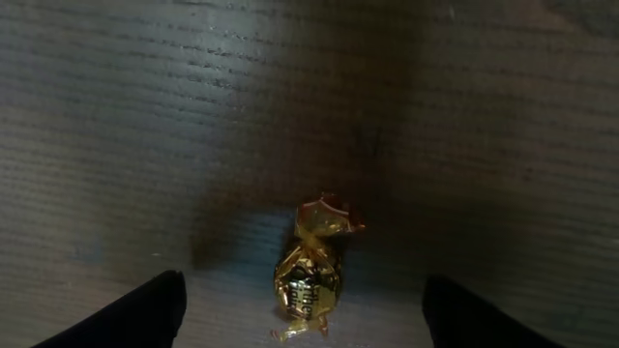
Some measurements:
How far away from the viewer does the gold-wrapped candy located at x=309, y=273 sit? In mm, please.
92 mm
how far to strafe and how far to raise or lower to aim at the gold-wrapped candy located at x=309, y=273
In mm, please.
right: 0 mm, then up: 6 mm
